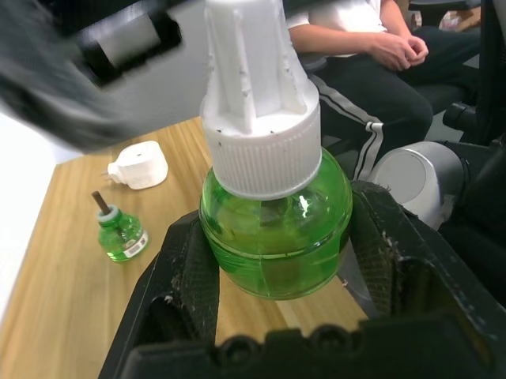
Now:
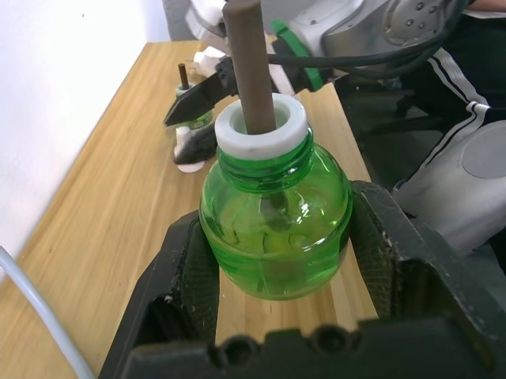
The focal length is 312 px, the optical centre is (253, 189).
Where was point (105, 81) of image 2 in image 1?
[19, 223]
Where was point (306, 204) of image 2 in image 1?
moved
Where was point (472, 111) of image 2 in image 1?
[371, 130]
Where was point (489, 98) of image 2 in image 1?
[380, 116]
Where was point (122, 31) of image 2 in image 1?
[25, 164]
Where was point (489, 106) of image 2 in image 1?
[382, 123]
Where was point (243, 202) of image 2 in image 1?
moved
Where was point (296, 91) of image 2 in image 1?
hidden
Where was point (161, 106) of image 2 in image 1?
[89, 229]
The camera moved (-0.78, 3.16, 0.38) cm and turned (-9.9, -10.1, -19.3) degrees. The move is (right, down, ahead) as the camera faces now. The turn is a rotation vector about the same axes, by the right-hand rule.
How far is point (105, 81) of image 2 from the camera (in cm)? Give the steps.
In image 1: (19, 223)
Lens distortion: too large to triangulate
Estimated depth ≈ 40.4 cm
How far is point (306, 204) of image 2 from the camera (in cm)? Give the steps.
In image 1: it moved, so can't triangulate
Estimated depth ≈ 7.7 cm
